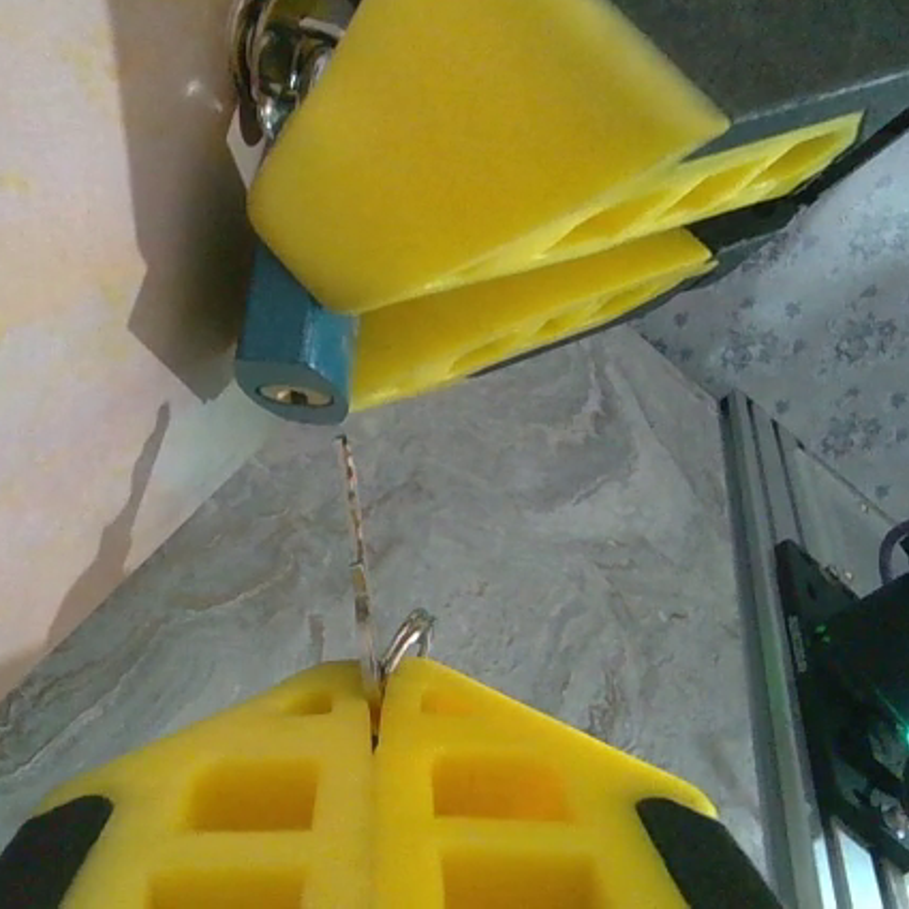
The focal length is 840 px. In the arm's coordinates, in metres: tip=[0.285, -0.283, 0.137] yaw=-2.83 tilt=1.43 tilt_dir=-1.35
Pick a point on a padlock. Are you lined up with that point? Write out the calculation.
Padlock: pixel (294, 358)
Where the gripper would land if lowered vertically: below the picture
Offset right in the picture ≈ -0.028 m
Offset up in the picture ≈ 0.007 m
Picture right, in the arm's axes = (cos(yaw), sin(yaw)) = (cos(-2.83), sin(-2.83)) = (-0.952, -0.307)
Picture up, in the arm's axes = (-sin(yaw), cos(yaw)) = (0.307, -0.952)
Move = offset right × picture right + offset up × picture up = -0.028 × (-0.952, -0.307) + 0.007 × (0.307, -0.952) = (0.029, 0.002) m
New position = tip + move = (0.285, -0.283) + (0.029, 0.002) = (0.314, -0.281) m
Distance to move = √(0.029² + 0.002²) = 0.029 m
Lined up (within 0.02 m)? 0.029 ≥ 0.02, so no
